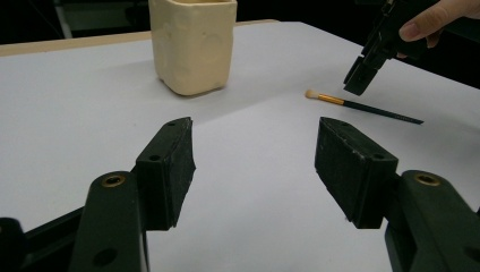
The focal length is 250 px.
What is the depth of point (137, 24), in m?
1.170
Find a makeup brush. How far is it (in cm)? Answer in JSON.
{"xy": [310, 93], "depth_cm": 34.8}
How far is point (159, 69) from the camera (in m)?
0.322
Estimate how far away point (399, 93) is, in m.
0.403
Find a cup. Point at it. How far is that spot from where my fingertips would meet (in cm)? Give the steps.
Where the fingertips would meet: at (262, 140), depth ≈ 11.2 cm
Cup: at (193, 24), depth ≈ 25.3 cm
Ahead = object depth − fingertip depth = 25.3 − 11.2 = 14.1 cm
Right of the fingertips ≈ -5.9 cm
Down from the fingertips ≈ -11.8 cm
Total distance = √(ahead² + right² + down²) = √(14.1² + (-5.9)² + (-11.8)²) = 19.3 cm
